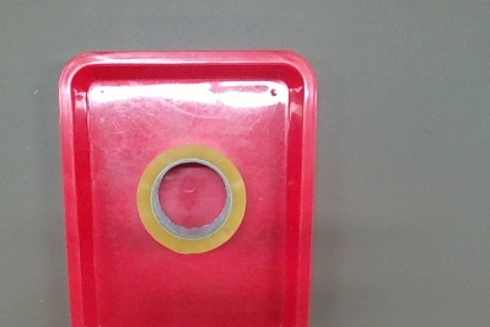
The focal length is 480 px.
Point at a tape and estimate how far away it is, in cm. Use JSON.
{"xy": [183, 240], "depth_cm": 48.8}
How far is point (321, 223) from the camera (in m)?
0.534
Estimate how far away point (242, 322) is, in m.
0.553
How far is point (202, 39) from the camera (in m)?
0.500
